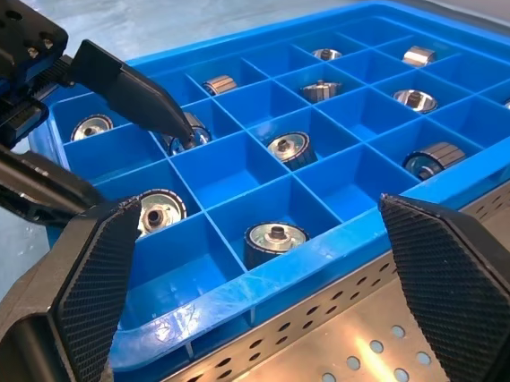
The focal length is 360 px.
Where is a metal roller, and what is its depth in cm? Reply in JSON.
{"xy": [267, 239], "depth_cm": 19.0}
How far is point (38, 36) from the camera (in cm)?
15.4
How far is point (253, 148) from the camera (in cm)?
24.7
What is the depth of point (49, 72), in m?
0.184
